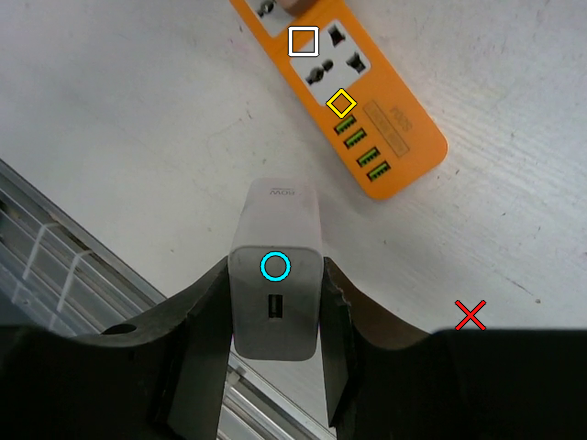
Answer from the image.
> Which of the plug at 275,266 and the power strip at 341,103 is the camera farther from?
power strip
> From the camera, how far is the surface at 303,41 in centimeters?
19.6
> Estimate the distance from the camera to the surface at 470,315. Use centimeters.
21.2
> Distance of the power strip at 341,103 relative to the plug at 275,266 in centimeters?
11.3
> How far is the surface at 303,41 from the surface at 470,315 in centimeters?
18.5
